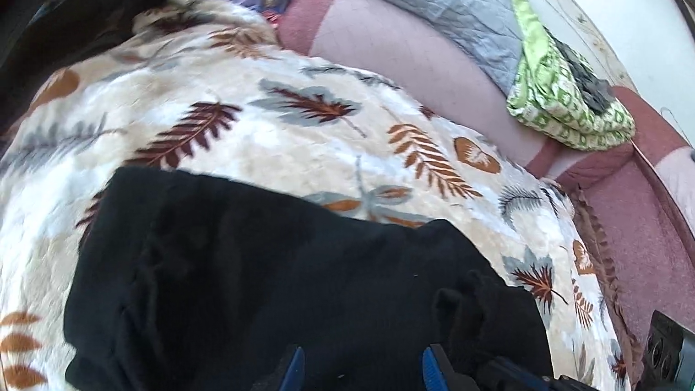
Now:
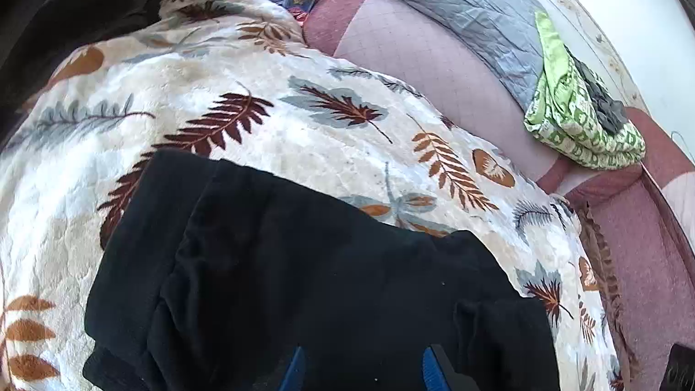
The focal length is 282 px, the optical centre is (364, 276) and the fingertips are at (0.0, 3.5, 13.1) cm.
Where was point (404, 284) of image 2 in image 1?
[370, 279]
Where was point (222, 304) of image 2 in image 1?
[182, 308]
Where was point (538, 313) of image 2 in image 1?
[527, 301]
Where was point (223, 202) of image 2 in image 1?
[179, 211]
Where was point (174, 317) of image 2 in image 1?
[136, 323]
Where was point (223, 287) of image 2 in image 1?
[182, 292]
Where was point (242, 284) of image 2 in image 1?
[200, 288]
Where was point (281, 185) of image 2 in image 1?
[235, 189]
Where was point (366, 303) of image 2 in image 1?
[330, 301]
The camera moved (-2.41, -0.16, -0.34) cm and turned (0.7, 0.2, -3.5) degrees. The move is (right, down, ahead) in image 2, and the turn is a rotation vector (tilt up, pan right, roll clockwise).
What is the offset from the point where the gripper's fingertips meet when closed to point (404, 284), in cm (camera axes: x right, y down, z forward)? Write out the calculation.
Match in image 1: (370, 279)
Lens distortion: small
Without the rotation = (370, 279) rotated by (-0.7, -0.2, 3.5) degrees = (369, 283)
Disparity in x = 369 - 404 = -35 px
Pixels from centre = 369 - 364 = 5 px
Depth = (focal length · move right - pixels from centre · move ahead) / disparity = (282 · (-2.41) - 5 · (-0.34)) / (-35) = (-679.62 - (-1.7)) / (-35) = -677.92 / (-35) = 19.4 cm
Right of the camera = (x - centre x) · depth / focal length = (404 - 364) · 19.4 / 282 = 2.8 cm
Down from the camera = (y - centre y) · depth / focal length = (284 - 276) · 19.4 / 282 = 0.6 cm
Offset = (right, down, depth) - fingertips = (2.8, 0.6, 19.4) - (0.0, 3.5, 13.1) = (2.8, -2.9, 6.3) cm
Is that point where the fingertips would close? no
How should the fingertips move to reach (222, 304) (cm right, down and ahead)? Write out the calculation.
Match in image 1: (182, 308)
Lens distortion: too large to triangulate
Estimated depth ≈ 11.7 cm
Right of the camera ≈ -6.5 cm
Down from the camera ≈ 1.3 cm
Offset = (right, down, depth) - fingertips = (-6.5, 1.3, 11.7) - (0.0, 3.5, 13.1) = (-6.5, -2.2, -1.4) cm
Is that point where the fingertips would close? no
